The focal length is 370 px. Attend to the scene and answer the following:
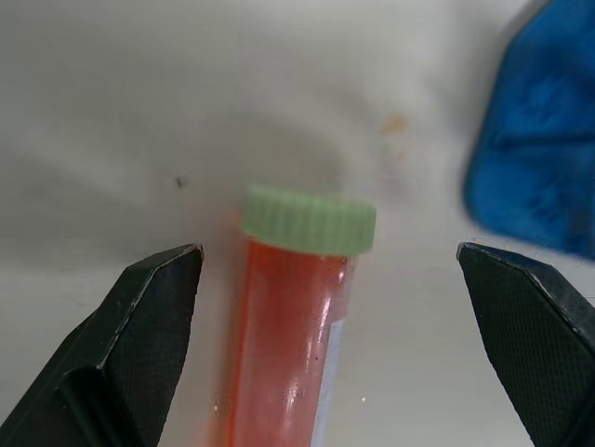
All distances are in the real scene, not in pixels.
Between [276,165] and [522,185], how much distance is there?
0.093 meters

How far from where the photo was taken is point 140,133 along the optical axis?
0.325ft

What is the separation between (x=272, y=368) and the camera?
4.35 inches

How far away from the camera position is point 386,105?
11.9cm

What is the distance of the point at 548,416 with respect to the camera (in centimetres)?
6.7

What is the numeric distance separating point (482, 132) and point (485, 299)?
0.068m

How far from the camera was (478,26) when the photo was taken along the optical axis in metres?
0.125

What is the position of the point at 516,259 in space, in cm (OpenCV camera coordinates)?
(4.8, 0.8, 8.0)

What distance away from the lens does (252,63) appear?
10.5cm

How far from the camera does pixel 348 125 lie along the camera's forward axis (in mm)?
117

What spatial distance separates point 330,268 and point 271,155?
0.038 meters

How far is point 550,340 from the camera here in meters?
0.065

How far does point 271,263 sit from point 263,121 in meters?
0.041

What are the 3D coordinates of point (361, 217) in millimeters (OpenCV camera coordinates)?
(18, -2, 105)

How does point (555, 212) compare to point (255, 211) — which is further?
point (555, 212)

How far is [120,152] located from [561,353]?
10.8cm

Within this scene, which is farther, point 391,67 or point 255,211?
point 391,67

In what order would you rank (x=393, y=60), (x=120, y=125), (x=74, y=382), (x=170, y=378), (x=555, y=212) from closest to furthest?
(x=74, y=382) < (x=170, y=378) < (x=120, y=125) < (x=393, y=60) < (x=555, y=212)

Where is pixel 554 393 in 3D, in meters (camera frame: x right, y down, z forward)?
(0.046, 0.030, 0.065)

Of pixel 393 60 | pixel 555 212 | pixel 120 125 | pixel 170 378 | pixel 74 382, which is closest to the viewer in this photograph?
pixel 74 382

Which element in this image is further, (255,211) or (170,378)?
(255,211)

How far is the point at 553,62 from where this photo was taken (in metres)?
0.129
